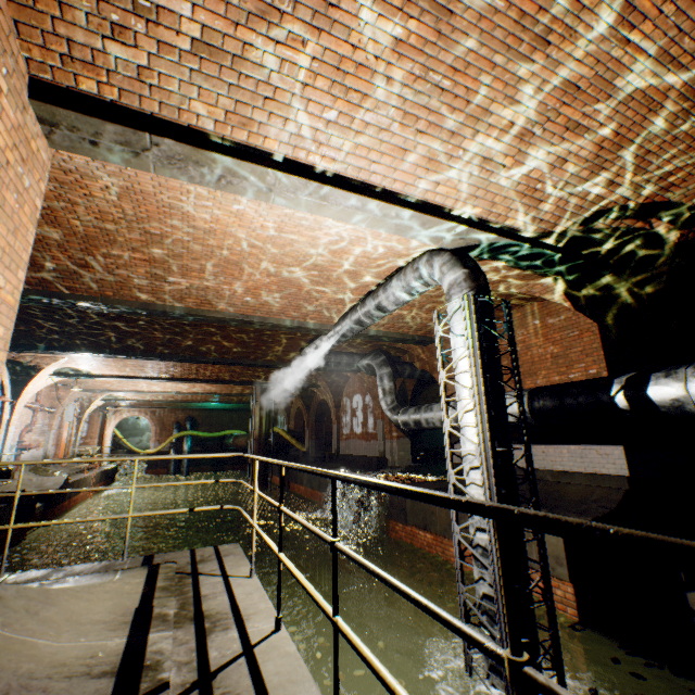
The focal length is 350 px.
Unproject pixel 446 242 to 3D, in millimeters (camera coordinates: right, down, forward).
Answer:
(1477, -1557, 5164)

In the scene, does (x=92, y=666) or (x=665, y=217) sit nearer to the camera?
(x=92, y=666)

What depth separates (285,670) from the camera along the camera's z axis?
92.7 inches

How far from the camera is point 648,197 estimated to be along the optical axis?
4855mm

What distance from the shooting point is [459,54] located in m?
3.04

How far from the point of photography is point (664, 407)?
13.7 feet

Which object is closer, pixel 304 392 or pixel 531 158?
pixel 531 158

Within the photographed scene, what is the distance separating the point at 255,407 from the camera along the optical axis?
66.6 ft

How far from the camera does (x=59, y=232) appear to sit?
5.52 m

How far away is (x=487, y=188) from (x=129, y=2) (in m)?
3.88

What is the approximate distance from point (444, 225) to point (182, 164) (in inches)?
128

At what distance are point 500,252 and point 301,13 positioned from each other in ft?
13.3

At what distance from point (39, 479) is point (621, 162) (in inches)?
758

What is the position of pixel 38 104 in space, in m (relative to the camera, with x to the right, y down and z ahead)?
(-2.61, -2.05, 2.93)

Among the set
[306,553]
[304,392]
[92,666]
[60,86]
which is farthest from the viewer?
[304,392]

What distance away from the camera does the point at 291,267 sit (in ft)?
22.4

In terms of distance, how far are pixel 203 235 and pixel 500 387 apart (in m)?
5.06

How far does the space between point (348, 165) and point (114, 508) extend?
34587 millimetres

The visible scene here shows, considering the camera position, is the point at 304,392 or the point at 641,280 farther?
the point at 304,392

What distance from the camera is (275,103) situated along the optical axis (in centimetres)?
326

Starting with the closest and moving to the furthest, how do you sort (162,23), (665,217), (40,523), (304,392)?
(162,23), (40,523), (665,217), (304,392)

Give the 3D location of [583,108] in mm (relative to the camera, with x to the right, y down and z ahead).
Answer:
(2432, -2466, 3578)

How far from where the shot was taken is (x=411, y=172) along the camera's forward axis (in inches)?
160
